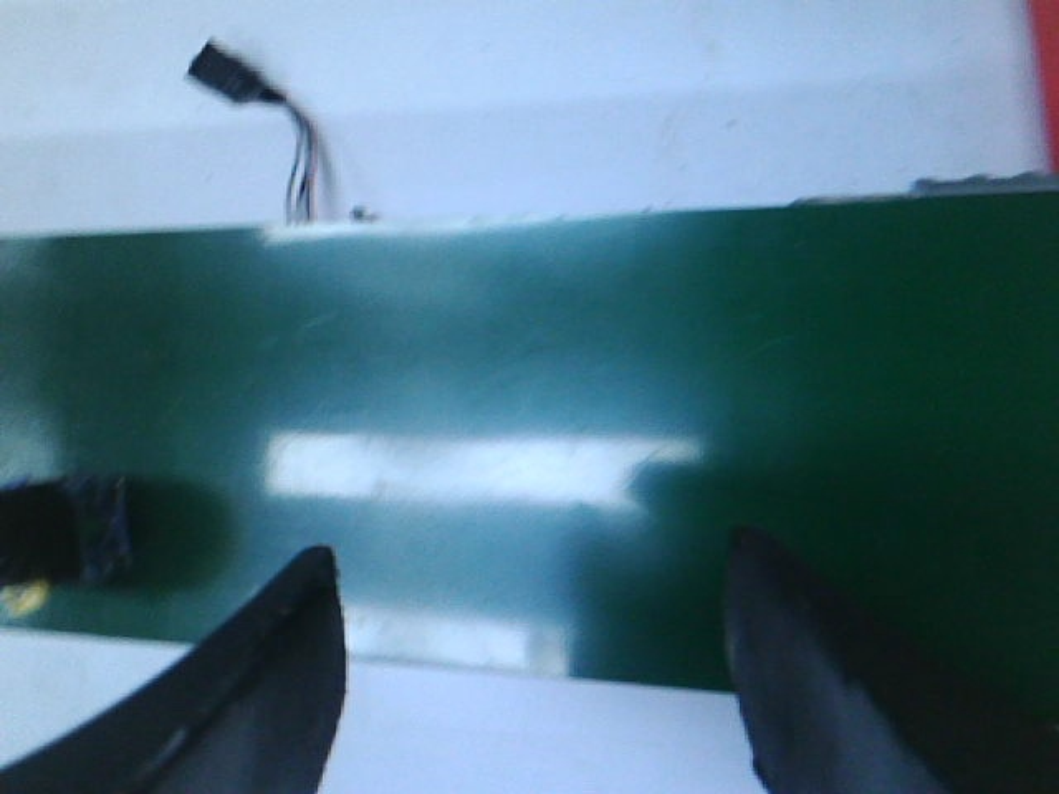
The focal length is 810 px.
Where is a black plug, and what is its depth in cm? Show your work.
Position in the image: (219, 70)
Edge pixels: (197, 56), (264, 102)
Size in pixels = sqrt((264 - 197)**2 + (102 - 56)**2) = 81 px
True size ~ 3.5 cm
Distance from the camera = focal length * true size / size in pixels = 810 * 3.5 / 81 = 35.0 cm
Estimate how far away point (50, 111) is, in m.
0.39
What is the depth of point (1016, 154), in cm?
30.1
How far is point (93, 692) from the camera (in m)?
0.35
